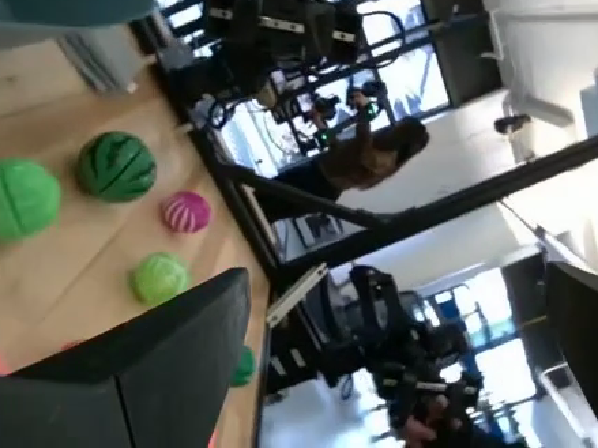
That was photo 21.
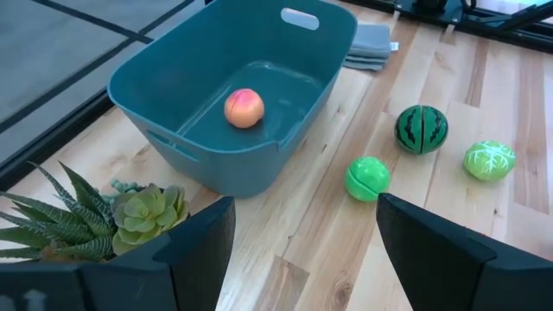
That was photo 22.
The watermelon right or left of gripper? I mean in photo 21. left
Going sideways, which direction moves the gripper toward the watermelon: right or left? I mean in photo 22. right
